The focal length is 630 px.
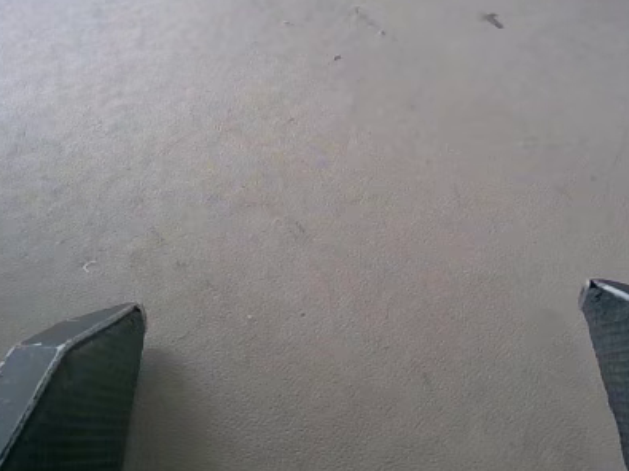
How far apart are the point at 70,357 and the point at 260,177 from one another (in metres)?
0.070

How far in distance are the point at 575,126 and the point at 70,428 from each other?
13.4cm

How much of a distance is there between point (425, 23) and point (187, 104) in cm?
7.7

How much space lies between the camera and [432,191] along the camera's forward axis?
13.5cm

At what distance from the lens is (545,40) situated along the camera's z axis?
0.183m

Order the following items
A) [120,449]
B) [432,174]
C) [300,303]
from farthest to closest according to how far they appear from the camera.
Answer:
[432,174], [300,303], [120,449]

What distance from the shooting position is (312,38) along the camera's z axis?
0.174 metres

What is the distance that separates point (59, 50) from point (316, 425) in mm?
120

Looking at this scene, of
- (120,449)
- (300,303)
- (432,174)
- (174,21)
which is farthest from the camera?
(174,21)

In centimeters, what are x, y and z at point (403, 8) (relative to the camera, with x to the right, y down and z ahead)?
(2.6, -6.6, 18.9)

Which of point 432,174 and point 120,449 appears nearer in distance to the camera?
point 120,449

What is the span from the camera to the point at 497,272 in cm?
12.0

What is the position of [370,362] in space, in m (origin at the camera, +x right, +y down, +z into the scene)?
(0.009, 0.022, 0.105)

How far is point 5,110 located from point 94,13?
1.79 inches

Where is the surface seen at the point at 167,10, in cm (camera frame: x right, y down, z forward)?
(-4.1, -6.3, 17.9)

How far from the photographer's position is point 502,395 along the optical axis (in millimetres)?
102

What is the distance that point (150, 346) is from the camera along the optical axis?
0.346ft

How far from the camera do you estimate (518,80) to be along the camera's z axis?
167mm

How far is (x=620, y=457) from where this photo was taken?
0.096m

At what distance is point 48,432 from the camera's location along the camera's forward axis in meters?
0.065

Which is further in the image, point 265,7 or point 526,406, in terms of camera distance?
point 265,7
